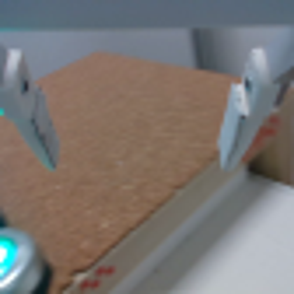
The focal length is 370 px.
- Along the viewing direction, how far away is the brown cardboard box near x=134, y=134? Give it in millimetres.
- The camera is 432 millimeters from the brown cardboard box near x=134, y=134.
